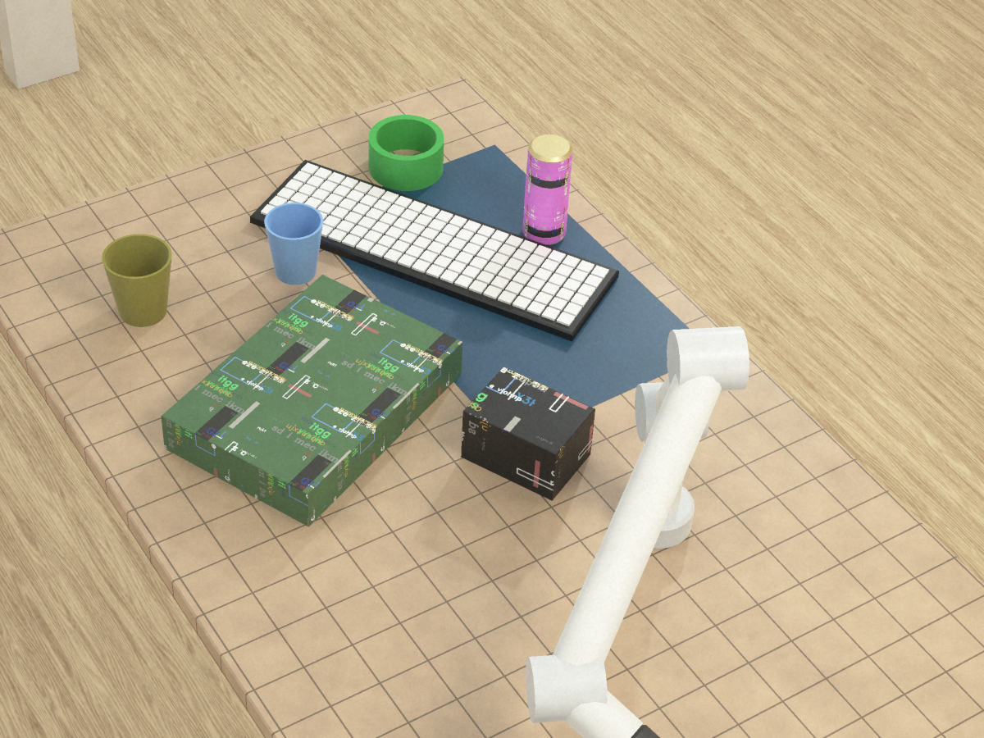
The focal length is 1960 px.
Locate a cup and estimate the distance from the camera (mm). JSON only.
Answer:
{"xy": [138, 277], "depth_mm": 2182}

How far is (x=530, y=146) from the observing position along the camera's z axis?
90.74 inches

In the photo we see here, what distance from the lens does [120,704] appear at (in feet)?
9.57

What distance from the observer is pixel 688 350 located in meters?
1.75

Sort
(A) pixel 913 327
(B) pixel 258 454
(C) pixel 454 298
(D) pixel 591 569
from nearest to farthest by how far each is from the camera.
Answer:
(D) pixel 591 569 < (B) pixel 258 454 < (C) pixel 454 298 < (A) pixel 913 327

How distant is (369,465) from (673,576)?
0.35 metres

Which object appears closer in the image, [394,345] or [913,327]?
[394,345]

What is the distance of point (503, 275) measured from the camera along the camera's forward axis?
2311 millimetres

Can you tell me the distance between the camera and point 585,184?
386.6 centimetres

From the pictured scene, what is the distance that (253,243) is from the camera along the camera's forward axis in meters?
2.36

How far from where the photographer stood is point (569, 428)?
205.4 cm

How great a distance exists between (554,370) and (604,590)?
0.55 metres

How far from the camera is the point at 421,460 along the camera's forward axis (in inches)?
83.14

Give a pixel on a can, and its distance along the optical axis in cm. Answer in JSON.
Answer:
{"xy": [547, 189], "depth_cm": 231.5}

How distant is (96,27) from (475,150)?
1.92m

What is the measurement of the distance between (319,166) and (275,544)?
61.7 centimetres

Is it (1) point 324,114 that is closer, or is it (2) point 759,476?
(2) point 759,476

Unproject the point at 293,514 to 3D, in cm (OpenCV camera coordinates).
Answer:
(-20.7, 15.1, 203.7)

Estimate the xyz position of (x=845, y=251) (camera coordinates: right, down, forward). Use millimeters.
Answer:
(676, -225, 3750)
